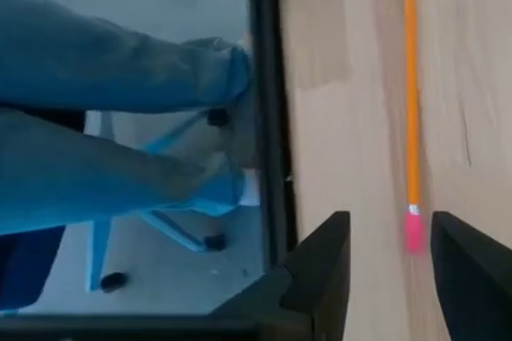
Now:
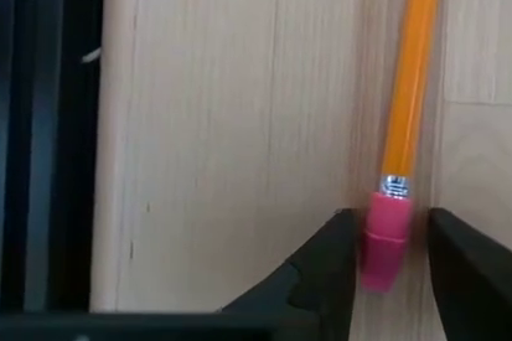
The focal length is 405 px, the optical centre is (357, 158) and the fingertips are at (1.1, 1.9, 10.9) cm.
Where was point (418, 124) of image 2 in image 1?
[419, 179]
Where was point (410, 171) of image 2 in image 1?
[419, 200]
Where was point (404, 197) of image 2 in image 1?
[418, 213]
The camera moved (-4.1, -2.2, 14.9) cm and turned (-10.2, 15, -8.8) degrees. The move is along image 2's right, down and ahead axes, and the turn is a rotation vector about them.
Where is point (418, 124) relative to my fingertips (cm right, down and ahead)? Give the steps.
Same point in image 1: (419, 179)
Lens distortion: small
With the camera's turn undone = (419, 179) rotated by (10.2, -15, 8.8) degrees = (314, 108)
Shift in x = 314 - 418 = -104 px
Pixels from centre = 314 - 357 = -43 px
Depth = (focal length * move right - pixels from centre * move ahead) / shift = (405 * (-4.1) - (-43) * 14.9) / (-104) = (-1660.5 - (-640.7)) / (-104) = -1019.8 / (-104) = 9.8 cm
Right of the camera = (x - centre x) * depth / focal length = (418 - 357) * 9.8 / 405 = 1.5 cm
Down from the camera = (y - centre y) * depth / focal length = (124 - 158) * 9.8 / 405 = -0.8 cm
Offset = (right, down, depth) - fingertips = (1.5, -0.8, 9.8) - (1.1, 1.9, 10.9) = (0.4, -2.7, -1.1) cm
Would the fingertips close on that exact spot? no
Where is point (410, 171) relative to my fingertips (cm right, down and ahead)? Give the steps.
Same point in image 1: (419, 200)
Lens distortion: small
With the camera's turn undone = (419, 200) rotated by (10.2, -15, 8.8) degrees = (311, 128)
Shift in x = 311 - 410 = -99 px
Pixels from centre = 311 - 357 = -46 px
Depth = (focal length * move right - pixels from centre * move ahead) / shift = (405 * (-4.1) - (-46) * 14.9) / (-99) = (-1660.5 - (-685.4)) / (-99) = -975.1 / (-99) = 9.8 cm
Right of the camera = (x - centre x) * depth / focal length = (410 - 357) * 9.8 / 405 = 1.3 cm
Down from the camera = (y - centre y) * depth / focal length = (171 - 158) * 9.8 / 405 = 0.3 cm
Offset = (right, down, depth) - fingertips = (1.3, 0.3, 9.8) - (1.1, 1.9, 10.9) = (0.2, -1.6, -1.1) cm
Would the fingertips close on that exact spot? no
